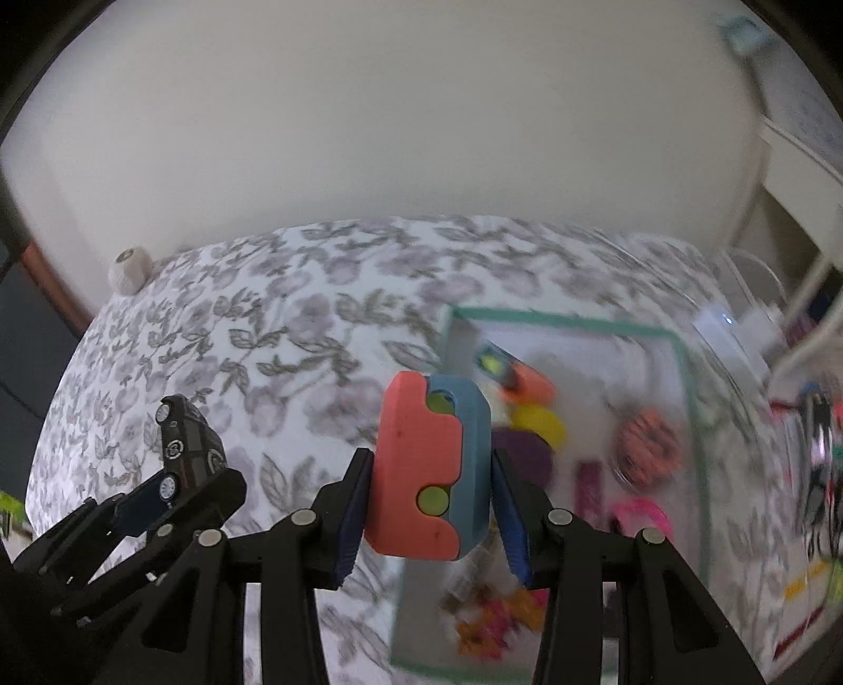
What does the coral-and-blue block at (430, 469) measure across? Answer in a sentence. The width of the coral-and-blue block at (430, 469) is 41mm.
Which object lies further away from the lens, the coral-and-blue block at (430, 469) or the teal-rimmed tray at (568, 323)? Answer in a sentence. Comparing the coral-and-blue block at (430, 469) with the teal-rimmed tray at (568, 323), the object at greater depth is the teal-rimmed tray.
